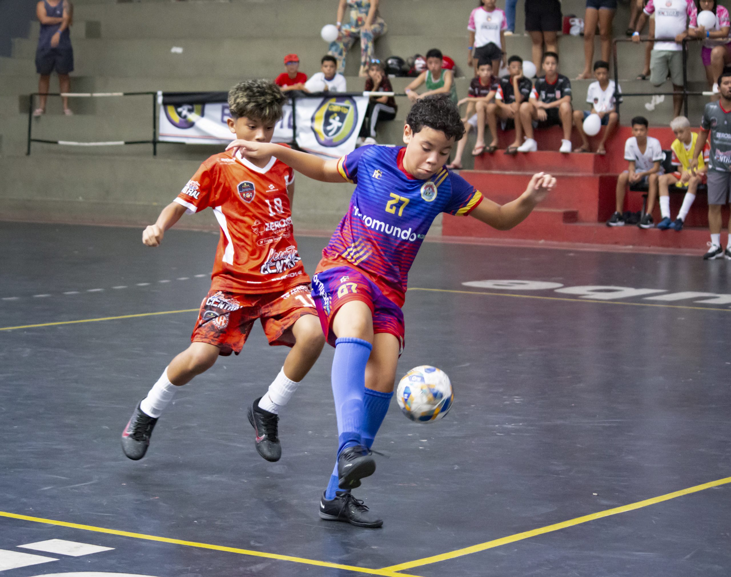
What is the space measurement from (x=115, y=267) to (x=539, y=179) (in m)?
9.52

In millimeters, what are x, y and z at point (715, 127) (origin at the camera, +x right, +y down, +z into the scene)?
(4529, -2086, 14992)

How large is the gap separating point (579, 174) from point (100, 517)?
14.6 meters

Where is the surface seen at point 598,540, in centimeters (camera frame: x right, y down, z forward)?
(86, 93, 430)

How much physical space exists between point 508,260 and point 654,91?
5.48m

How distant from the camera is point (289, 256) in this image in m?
5.73

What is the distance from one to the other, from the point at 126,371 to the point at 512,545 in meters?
4.00

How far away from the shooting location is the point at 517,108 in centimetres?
1839

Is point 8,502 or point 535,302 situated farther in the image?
point 535,302

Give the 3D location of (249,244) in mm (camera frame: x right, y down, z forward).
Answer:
(-568, -213, 5660)

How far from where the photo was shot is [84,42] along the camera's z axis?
25.0m

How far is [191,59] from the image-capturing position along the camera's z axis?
24000 mm

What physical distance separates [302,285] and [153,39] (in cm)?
1984

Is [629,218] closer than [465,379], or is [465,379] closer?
[465,379]

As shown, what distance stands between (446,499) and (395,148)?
61.9 inches

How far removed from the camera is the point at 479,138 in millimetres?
18953

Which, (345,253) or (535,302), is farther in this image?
(535,302)

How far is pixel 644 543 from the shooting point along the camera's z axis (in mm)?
4258

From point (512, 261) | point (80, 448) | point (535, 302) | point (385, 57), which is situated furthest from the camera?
point (385, 57)

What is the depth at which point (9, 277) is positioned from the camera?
494 inches

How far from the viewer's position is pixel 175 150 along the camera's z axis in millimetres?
22203

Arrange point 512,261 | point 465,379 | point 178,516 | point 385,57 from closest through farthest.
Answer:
1. point 178,516
2. point 465,379
3. point 512,261
4. point 385,57

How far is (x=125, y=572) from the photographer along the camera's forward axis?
152 inches
